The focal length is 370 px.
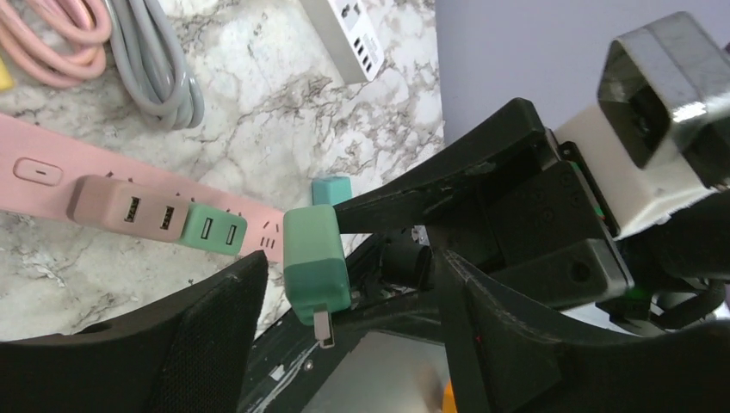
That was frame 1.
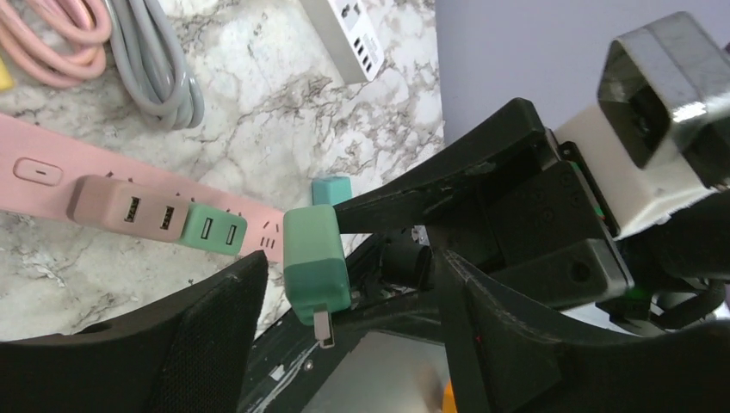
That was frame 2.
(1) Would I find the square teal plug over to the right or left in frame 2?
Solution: left
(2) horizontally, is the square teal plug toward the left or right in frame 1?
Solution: left
